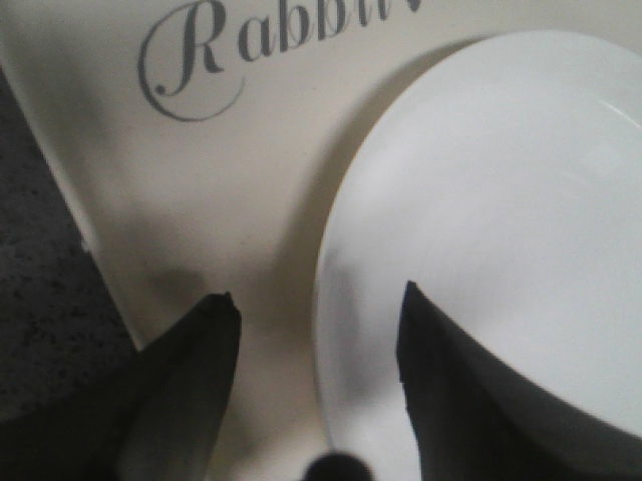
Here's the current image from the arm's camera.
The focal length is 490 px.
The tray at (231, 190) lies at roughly 0.143 metres from the camera.
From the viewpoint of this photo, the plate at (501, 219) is 0.174 metres away.
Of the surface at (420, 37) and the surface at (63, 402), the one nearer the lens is the surface at (63, 402).
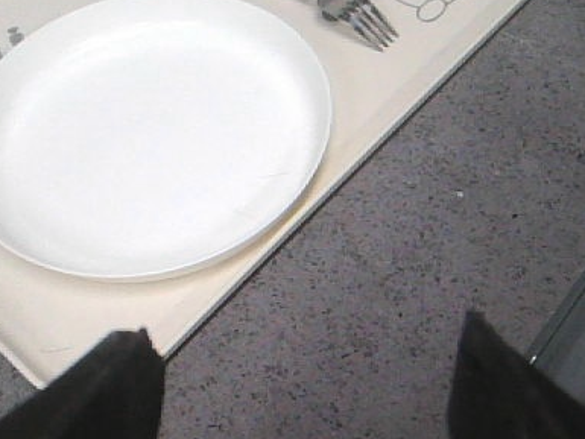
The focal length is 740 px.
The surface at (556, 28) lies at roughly 0.408 metres from the camera.
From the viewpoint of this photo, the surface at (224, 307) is 0.332 metres away.
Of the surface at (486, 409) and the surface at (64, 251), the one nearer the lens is the surface at (486, 409).
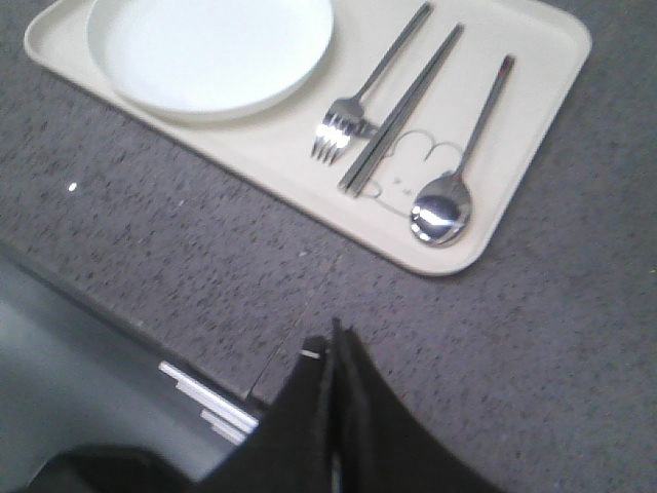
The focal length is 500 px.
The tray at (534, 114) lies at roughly 0.375 metres from the camera.
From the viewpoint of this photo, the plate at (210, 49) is 0.395 metres away.
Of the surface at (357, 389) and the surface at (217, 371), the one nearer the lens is the surface at (357, 389).
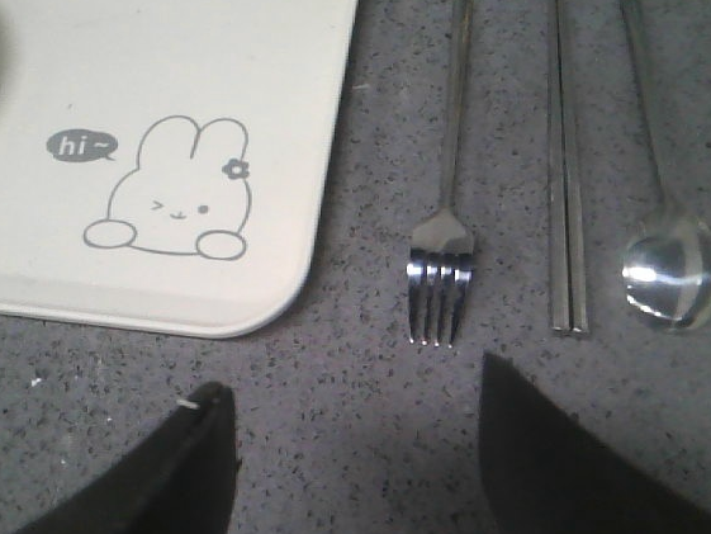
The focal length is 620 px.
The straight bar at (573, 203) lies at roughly 0.256 metres from the camera.
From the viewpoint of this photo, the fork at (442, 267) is 0.237 metres away.
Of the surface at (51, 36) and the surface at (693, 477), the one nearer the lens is the surface at (693, 477).
